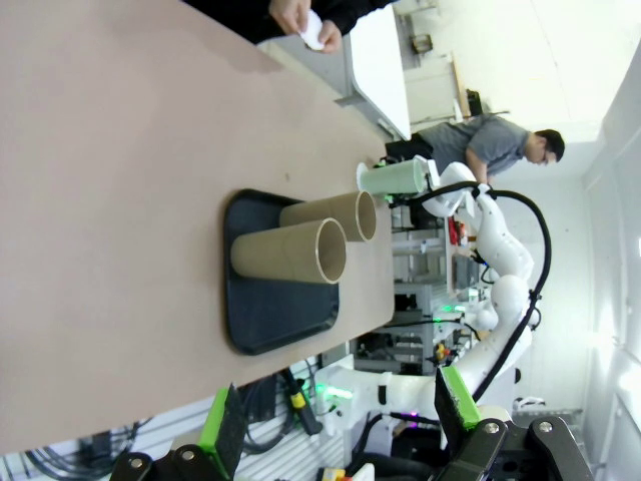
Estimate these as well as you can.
If the pale mint green tumbler and the tan cup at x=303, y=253 are sorted by x with reverse=True, which ends up last, the pale mint green tumbler or the tan cup?
the tan cup
Which side of the frame, left or right, would you cut away to lose the tan cup while keeping the pale mint green tumbler?
left
